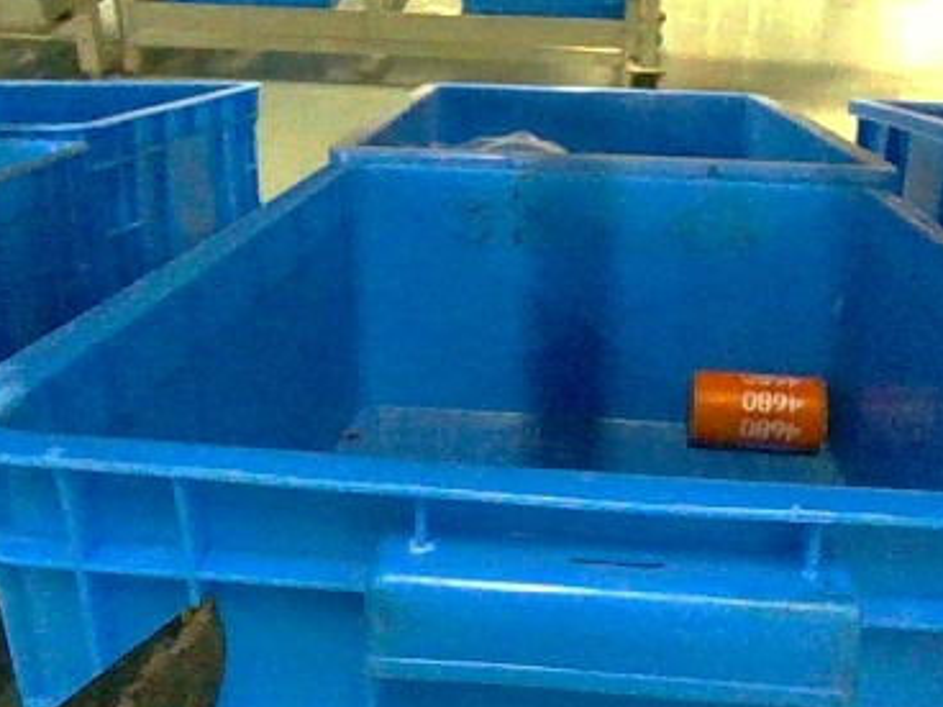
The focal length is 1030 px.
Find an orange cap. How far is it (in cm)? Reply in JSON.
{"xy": [739, 411], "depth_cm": 60.1}
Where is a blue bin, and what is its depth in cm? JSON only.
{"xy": [442, 385], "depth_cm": 65.4}
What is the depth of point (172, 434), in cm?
35.4
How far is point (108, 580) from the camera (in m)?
0.23
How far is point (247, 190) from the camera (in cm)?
103.5
